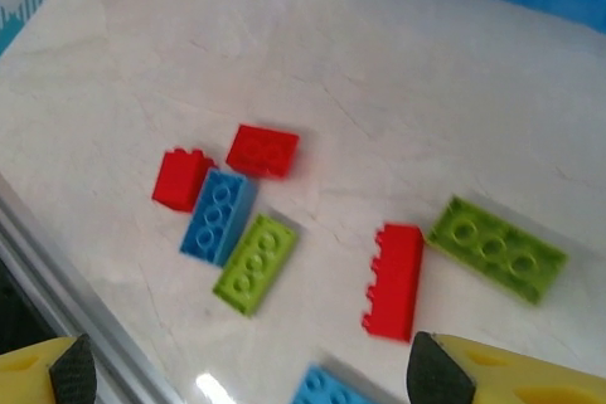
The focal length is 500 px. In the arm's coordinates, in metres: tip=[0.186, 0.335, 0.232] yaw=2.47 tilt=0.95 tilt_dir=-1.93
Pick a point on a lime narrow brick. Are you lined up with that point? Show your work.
Lime narrow brick: at (255, 263)
Spot straight below the gripper: (404, 386)
Offset right in the picture ~ -0.085 m
Offset up in the picture ~ 0.078 m
Picture right, in the arm's axes = (cos(yaw), sin(yaw)) = (cos(2.47), sin(2.47)) = (-0.783, 0.622)
Picture up, in the arm's axes = (-sin(yaw), cos(yaw)) = (-0.622, -0.783)
Move = offset right * picture right + offset up * picture up = -0.085 * (-0.783, 0.622) + 0.078 * (-0.622, -0.783) = (0.018, -0.114) m
New position = tip + move = (0.186, 0.335) + (0.018, -0.114) = (0.204, 0.221) m
Distance to move = sqrt(0.018**2 + (-0.114)**2) = 0.115 m
Lined up (within 0.02 m)? 0.115 >= 0.02, so no
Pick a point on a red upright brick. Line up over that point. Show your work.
Red upright brick: at (393, 280)
Spot straight below the gripper: (404, 386)
Offset right in the picture ~ 0.006 m (as if seen from straight overhead; perspective puts the point's pixel left of the landing spot)
Offset up in the picture ~ 0.053 m
Picture right, in the arm's axes = (cos(yaw), sin(yaw)) = (cos(2.47), sin(2.47)) = (-0.783, 0.622)
Picture up, in the arm's axes = (-sin(yaw), cos(yaw)) = (-0.622, -0.783)
Move = offset right * picture right + offset up * picture up = 0.006 * (-0.783, 0.622) + 0.053 * (-0.622, -0.783) = (-0.038, -0.038) m
New position = tip + move = (0.186, 0.335) + (-0.038, -0.038) = (0.148, 0.297) m
Distance to move = sqrt((-0.038)**2 + (-0.038)**2) = 0.054 m
Lined up already (within 0.02 m)? 0.054 >= 0.02, so no
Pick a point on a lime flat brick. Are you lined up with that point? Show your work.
Lime flat brick: at (499, 247)
Spot straight below the gripper: (404, 386)
Offset right in the picture ~ 0.061 m
Offset up in the picture ~ 0.068 m
Picture right, in the arm's axes = (cos(yaw), sin(yaw)) = (cos(2.47), sin(2.47)) = (-0.783, 0.622)
Picture up, in the arm's axes = (-sin(yaw), cos(yaw)) = (-0.622, -0.783)
Move = offset right * picture right + offset up * picture up = 0.061 * (-0.783, 0.622) + 0.068 * (-0.622, -0.783) = (-0.090, -0.015) m
New position = tip + move = (0.186, 0.335) + (-0.090, -0.015) = (0.096, 0.320) m
Distance to move = sqrt((-0.090)**2 + (-0.015)**2) = 0.091 m
Lined up (within 0.02 m)? 0.091 >= 0.02, so no
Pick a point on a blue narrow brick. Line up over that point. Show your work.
Blue narrow brick: at (219, 215)
Spot straight below the gripper: (404, 386)
Offset right in the picture ~ -0.109 m
Offset up in the picture ~ 0.113 m
Picture right, in the arm's axes = (cos(yaw), sin(yaw)) = (cos(2.47), sin(2.47)) = (-0.783, 0.622)
Picture up, in the arm's axes = (-sin(yaw), cos(yaw)) = (-0.622, -0.783)
Move = offset right * picture right + offset up * picture up = -0.109 * (-0.783, 0.622) + 0.113 * (-0.622, -0.783) = (0.015, -0.156) m
New position = tip + move = (0.186, 0.335) + (0.015, -0.156) = (0.201, 0.179) m
Distance to move = sqrt(0.015**2 + (-0.156)**2) = 0.157 m
Lined up already (within 0.02 m)? 0.157 >= 0.02, so no
